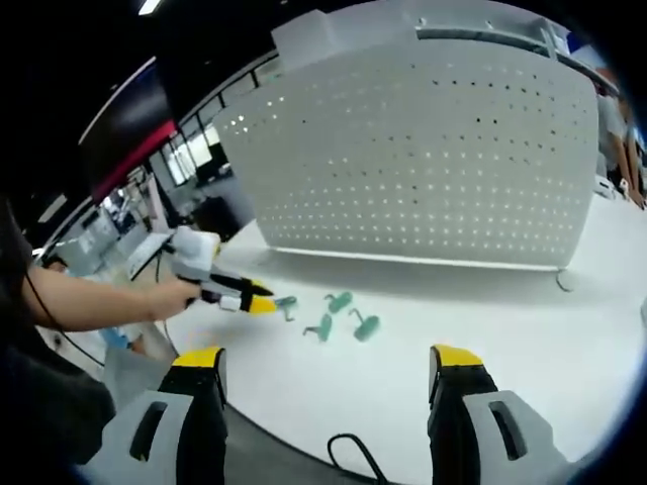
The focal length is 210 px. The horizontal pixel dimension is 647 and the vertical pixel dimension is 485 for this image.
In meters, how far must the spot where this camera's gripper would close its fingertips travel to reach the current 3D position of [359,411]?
0.17

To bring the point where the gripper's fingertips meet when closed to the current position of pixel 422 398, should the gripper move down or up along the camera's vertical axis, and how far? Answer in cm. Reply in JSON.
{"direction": "down", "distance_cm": 12.6}

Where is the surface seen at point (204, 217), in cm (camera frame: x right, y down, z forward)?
(-157.0, -41.4, 239.9)

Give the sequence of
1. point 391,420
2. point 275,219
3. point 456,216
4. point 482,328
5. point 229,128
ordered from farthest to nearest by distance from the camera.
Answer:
1. point 275,219
2. point 229,128
3. point 456,216
4. point 482,328
5. point 391,420

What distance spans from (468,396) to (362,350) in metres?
0.25

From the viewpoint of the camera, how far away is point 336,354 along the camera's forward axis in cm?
28.5

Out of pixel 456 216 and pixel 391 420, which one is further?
pixel 456 216

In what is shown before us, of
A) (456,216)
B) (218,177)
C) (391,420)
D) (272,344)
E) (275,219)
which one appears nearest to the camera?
(391,420)

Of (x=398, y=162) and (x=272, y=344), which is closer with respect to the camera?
(x=398, y=162)

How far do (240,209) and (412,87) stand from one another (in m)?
2.63

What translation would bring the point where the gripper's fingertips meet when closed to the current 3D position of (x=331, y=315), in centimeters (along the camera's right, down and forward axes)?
(-0.5, 5.4, 21.7)

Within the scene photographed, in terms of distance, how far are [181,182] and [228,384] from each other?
5681mm

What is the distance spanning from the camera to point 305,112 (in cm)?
28.3

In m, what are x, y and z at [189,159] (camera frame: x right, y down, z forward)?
(-3.383, -2.234, 4.111)

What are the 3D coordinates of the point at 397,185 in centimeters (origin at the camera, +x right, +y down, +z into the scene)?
(10.8, -9.9, 30.6)

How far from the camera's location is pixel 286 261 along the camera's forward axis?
50.2cm

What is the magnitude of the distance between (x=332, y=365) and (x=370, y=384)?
6.3 cm

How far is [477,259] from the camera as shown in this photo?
1.045 ft

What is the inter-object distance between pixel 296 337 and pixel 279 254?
25.9 cm

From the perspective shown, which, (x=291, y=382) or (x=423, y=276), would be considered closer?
(x=291, y=382)

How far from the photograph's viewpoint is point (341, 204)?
37.5cm

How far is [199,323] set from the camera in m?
0.40

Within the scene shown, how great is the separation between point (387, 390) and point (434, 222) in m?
0.26

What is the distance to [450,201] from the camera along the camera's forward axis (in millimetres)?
282

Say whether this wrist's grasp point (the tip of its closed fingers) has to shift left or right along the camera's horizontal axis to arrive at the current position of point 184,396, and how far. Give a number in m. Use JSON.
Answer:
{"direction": "left", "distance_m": 0.064}

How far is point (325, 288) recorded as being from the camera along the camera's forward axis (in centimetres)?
39.9

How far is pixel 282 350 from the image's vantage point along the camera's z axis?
31.2 centimetres
